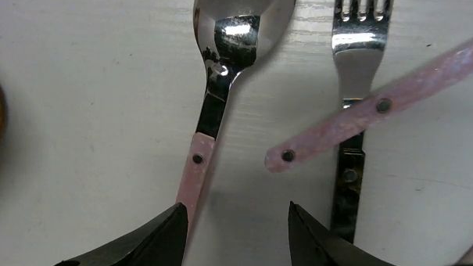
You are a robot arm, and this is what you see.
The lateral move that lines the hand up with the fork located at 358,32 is 5cm to the right.
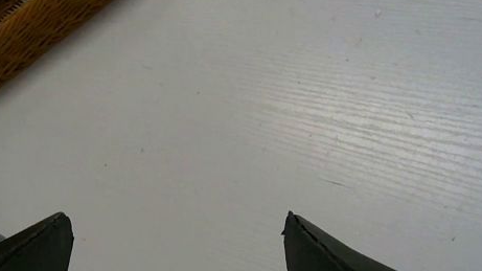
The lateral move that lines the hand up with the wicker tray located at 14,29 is 17cm to the left.
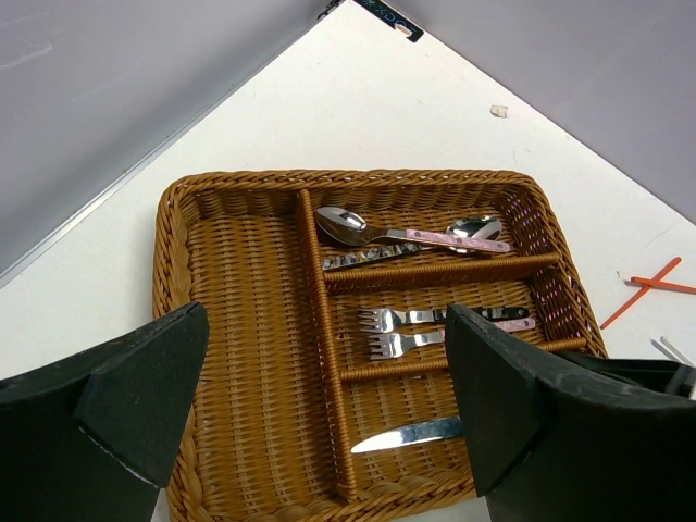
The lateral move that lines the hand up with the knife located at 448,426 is 11cm to the right.
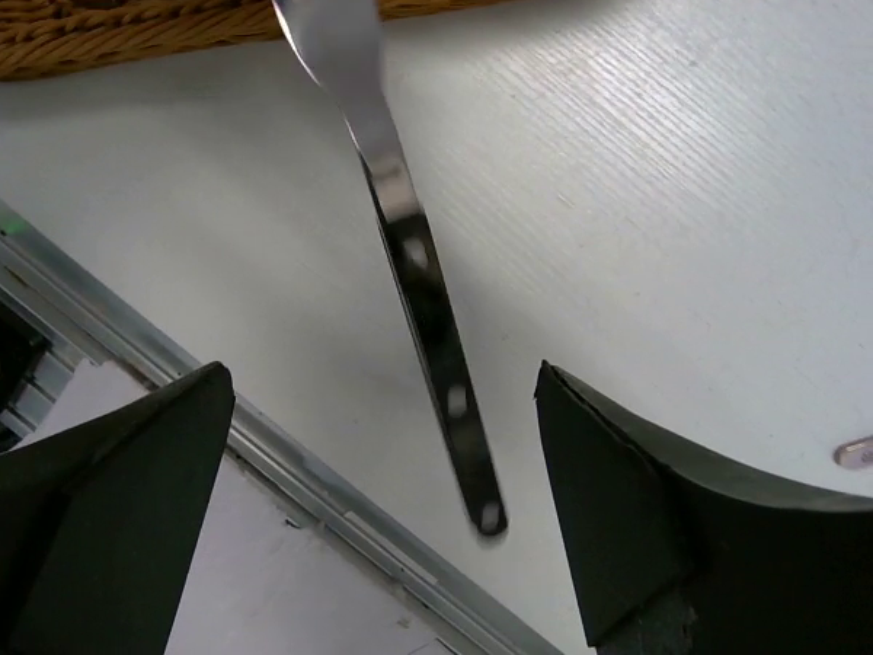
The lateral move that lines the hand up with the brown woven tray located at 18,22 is 17cm to the left.
